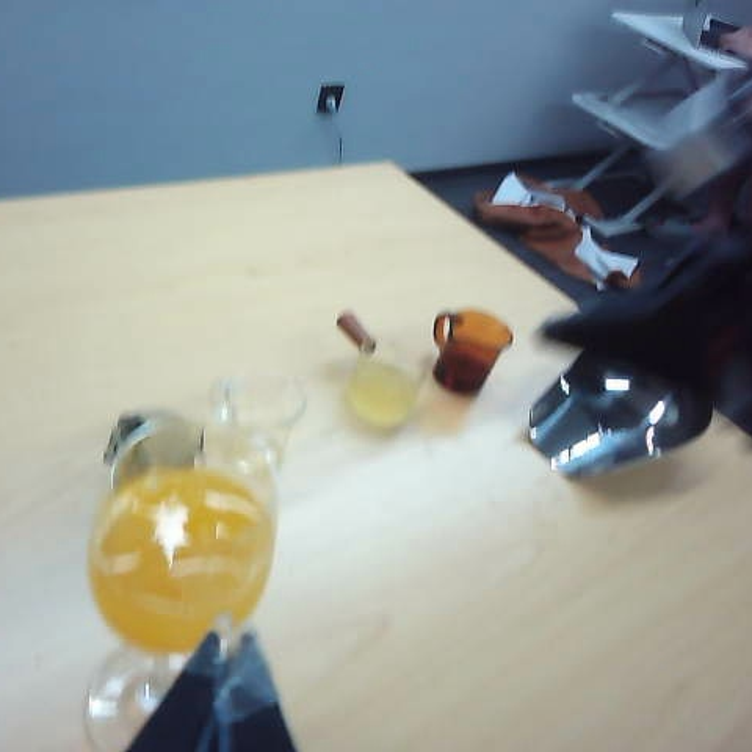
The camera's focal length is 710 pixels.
Straight-line distance, gripper fingertips to the orange juice at pixel (182,539), in centimeters? 18.9 centimeters
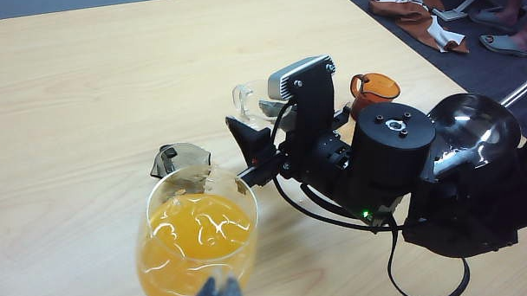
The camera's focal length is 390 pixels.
Straight-line distance, gripper fingertips to the orange juice at pixel (200,239), in centimeters? 15.7 centimeters
